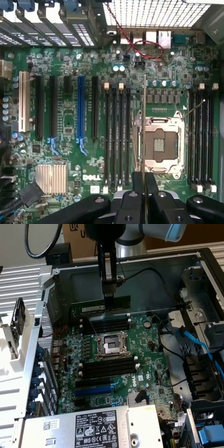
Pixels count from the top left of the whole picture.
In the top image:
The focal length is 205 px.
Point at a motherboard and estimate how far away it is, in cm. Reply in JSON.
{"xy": [66, 130], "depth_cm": 30.8}
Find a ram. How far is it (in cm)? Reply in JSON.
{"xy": [128, 121], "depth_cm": 30.5}
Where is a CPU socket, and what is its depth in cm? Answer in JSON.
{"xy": [162, 144], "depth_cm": 31.0}
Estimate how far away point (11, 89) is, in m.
0.305
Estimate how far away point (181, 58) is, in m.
0.312
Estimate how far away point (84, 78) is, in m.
0.305
